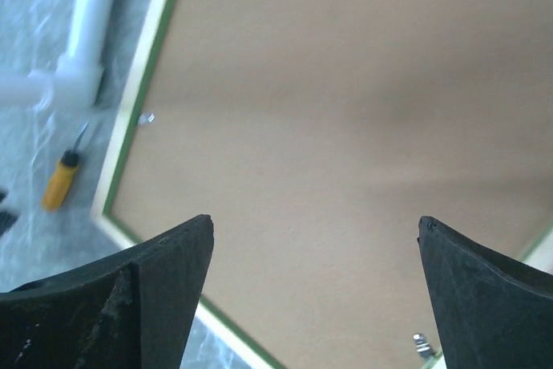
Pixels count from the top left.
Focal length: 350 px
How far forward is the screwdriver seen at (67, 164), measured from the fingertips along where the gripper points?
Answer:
156 mm or so.
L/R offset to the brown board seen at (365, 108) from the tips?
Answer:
My estimate is 30 mm to the right.
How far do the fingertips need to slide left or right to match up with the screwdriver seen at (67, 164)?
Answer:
Roughly 262 mm to the left for the screwdriver seen at (67, 164).
